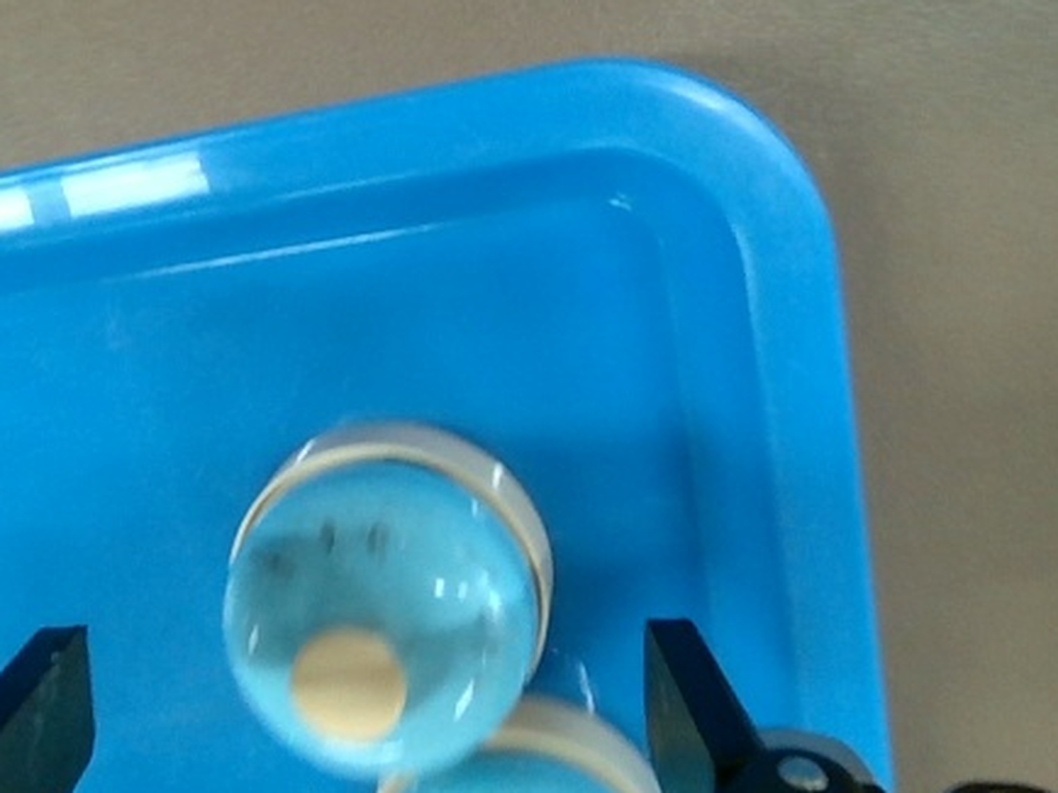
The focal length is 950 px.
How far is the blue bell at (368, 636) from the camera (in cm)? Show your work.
True size ≈ 6.4 cm
Edge pixels: (307, 759), (466, 440)
Size in pixels = √((466 - 307)² + (759 - 440)²) = 356 px
Distance from the camera = focal length × true size / size in pixels = 950 × 6.4 / 356 = 17.1 cm
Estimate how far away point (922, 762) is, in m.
0.192
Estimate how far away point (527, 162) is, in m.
0.152
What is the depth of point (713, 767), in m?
0.114
